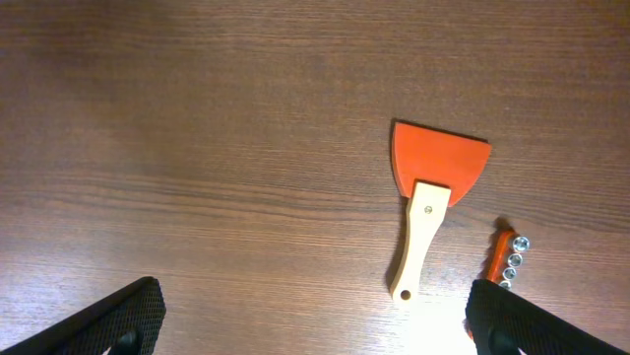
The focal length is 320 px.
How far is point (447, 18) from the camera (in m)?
0.32
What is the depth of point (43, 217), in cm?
34.6
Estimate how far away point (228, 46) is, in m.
0.33
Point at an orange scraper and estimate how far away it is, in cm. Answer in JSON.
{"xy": [438, 158], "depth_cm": 31.6}
